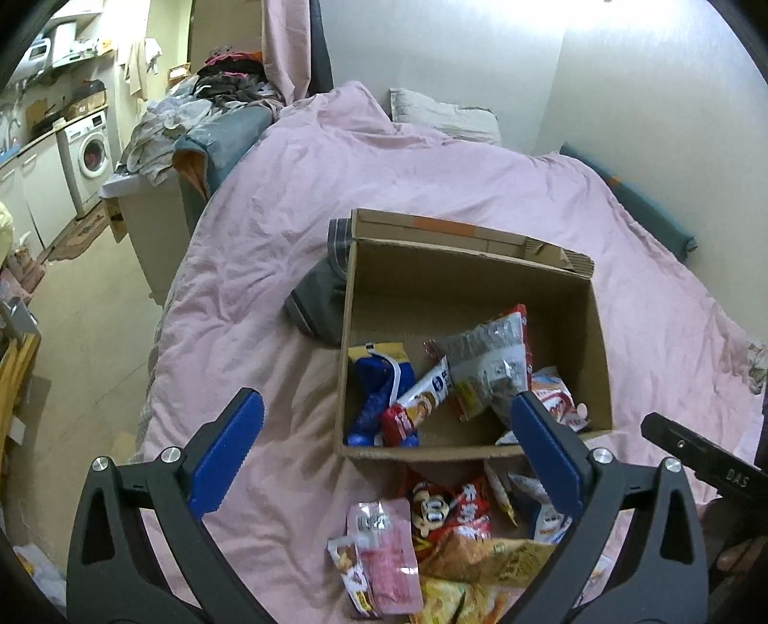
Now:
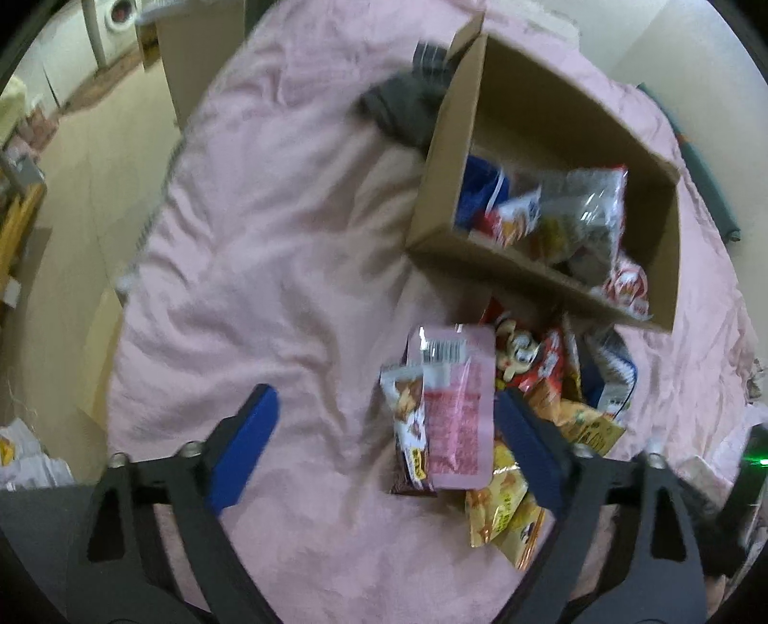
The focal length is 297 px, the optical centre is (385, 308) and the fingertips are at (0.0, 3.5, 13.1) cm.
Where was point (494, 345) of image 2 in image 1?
[410, 512]
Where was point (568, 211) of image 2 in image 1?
[471, 373]
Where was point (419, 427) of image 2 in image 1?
[359, 576]
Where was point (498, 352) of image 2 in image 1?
[413, 516]
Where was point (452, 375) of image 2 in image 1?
[379, 539]
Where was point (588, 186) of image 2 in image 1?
[486, 342]
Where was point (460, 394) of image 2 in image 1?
[387, 551]
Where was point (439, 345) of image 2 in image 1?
[368, 517]
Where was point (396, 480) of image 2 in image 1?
[351, 611]
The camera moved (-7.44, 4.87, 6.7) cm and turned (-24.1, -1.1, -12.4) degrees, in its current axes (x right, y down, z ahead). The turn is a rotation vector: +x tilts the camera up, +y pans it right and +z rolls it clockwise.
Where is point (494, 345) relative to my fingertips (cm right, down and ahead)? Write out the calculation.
Same point in image 1: (410, 512)
Lens distortion: too large to triangulate
Depth ≈ 18.8 cm
Right of the camera ≈ 7.3 cm
Down from the camera ≈ 2.5 cm
From the fingertips = (right, down, depth) − fingertips = (7.3, 2.5, 18.8) − (0.0, 3.5, 13.1) = (7.3, -1.0, 5.7) cm
Is that point where the fingertips would close? no
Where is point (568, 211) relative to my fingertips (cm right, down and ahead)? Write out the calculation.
Same point in image 1: (471, 373)
Lens distortion: too large to triangulate
Depth ≈ 21.7 cm
Right of the camera ≈ 16.2 cm
Down from the camera ≈ -8.6 cm
From the fingertips = (right, down, depth) − fingertips = (16.2, -8.6, 21.7) − (0.0, 3.5, 13.1) = (16.2, -12.1, 8.6) cm
Is that point where the fingertips would close? no
